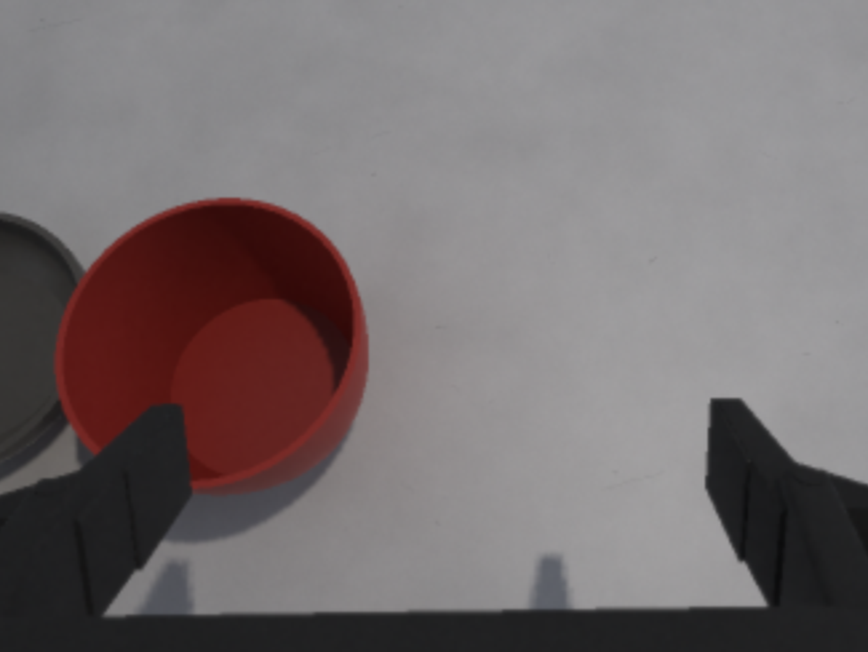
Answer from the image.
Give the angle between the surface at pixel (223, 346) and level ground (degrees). approx. 0 degrees
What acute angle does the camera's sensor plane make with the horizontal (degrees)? approx. 19 degrees
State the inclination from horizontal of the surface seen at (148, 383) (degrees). approx. 76 degrees
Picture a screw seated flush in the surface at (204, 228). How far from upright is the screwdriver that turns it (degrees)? approx. 86 degrees
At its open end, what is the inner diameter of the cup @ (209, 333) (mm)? approx. 80 mm
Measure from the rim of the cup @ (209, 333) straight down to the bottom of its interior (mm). approx. 56 mm
